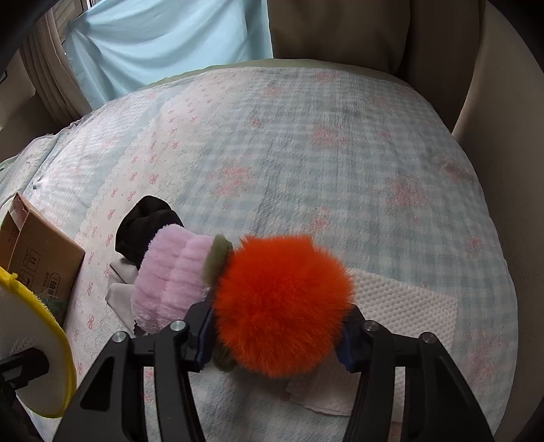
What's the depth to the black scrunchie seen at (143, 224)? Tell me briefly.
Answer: The black scrunchie seen at (143, 224) sits about 138 millimeters away.
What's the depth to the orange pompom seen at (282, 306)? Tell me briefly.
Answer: The orange pompom seen at (282, 306) sits about 77 millimeters away.
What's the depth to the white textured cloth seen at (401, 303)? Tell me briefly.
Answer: The white textured cloth seen at (401, 303) sits about 119 millimeters away.
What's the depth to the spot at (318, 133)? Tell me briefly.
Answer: The spot at (318, 133) sits about 220 millimeters away.
